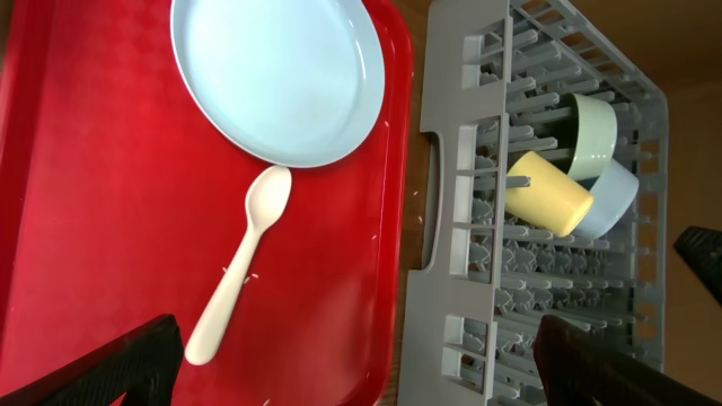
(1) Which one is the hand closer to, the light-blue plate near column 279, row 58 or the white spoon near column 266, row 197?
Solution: The white spoon.
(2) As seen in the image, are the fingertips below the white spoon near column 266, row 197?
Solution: Yes.
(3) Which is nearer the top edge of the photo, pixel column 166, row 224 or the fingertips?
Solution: Pixel column 166, row 224.
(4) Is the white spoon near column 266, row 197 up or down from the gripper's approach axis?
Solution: Down.
